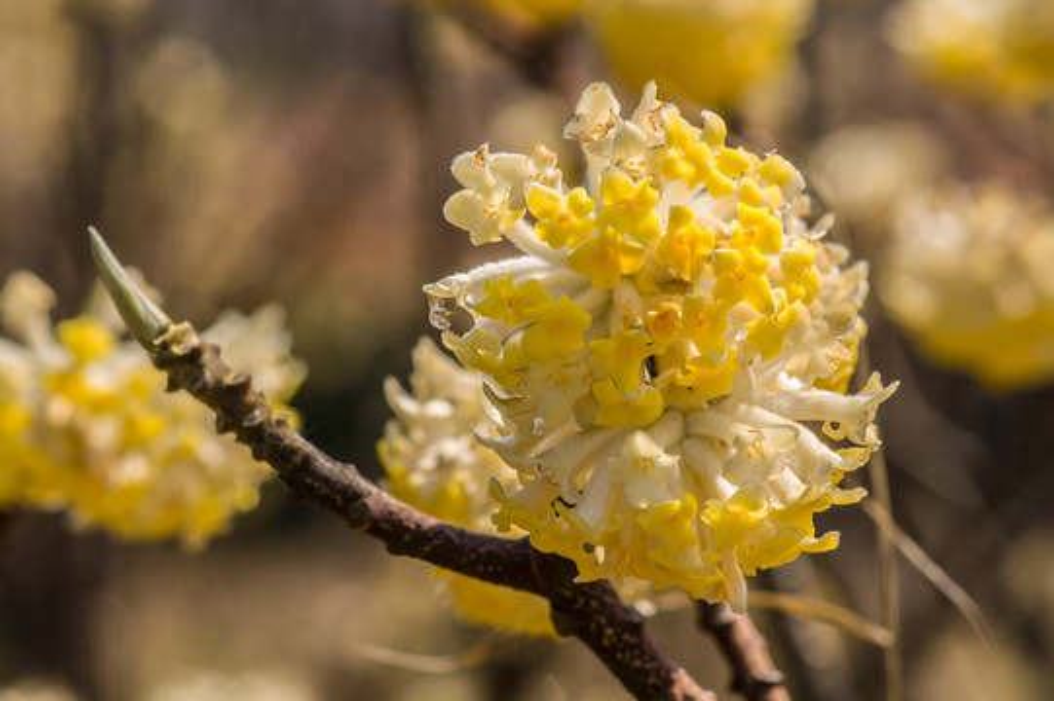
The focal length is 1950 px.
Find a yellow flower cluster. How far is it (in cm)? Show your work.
Location: (661, 349)
Opposite edges: (579, 104), (743, 602)
Apparent size = sqrt((743 - 579)^2 + (602 - 104)^2) = 524 px
Physical size: about 4.7 cm
Distance = focal length * physical size / apparent size = 1950 * 4.7 / 524 = 17.5 cm
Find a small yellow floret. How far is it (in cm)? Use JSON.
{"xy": [556, 332], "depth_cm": 17.2}
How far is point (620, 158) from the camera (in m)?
0.178
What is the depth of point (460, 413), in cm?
22.8
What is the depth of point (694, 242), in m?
0.175
